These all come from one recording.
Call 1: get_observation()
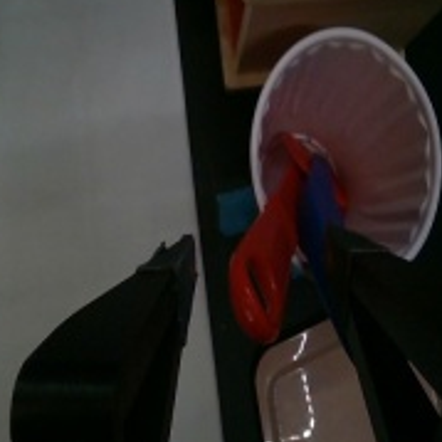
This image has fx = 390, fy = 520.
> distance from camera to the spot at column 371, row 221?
23.7 centimeters
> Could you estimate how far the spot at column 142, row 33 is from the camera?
28.4 centimeters
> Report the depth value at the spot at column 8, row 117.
26.9 centimeters
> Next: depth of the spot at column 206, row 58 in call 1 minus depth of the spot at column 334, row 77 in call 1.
7.1 centimeters
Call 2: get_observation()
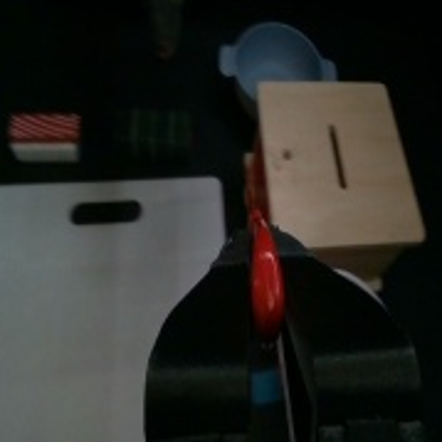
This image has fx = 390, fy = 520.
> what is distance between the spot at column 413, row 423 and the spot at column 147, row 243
38.6 centimeters
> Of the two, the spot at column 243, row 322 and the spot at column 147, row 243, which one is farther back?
the spot at column 147, row 243
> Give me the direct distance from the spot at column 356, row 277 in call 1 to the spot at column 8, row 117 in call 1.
25.0 centimeters
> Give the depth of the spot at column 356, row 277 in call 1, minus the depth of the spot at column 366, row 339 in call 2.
3.8 centimeters
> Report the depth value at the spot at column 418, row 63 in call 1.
30.5 centimeters
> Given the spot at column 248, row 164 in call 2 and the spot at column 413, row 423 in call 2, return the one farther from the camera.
the spot at column 248, row 164 in call 2
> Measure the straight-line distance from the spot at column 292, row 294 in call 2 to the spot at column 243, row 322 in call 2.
1.6 centimeters
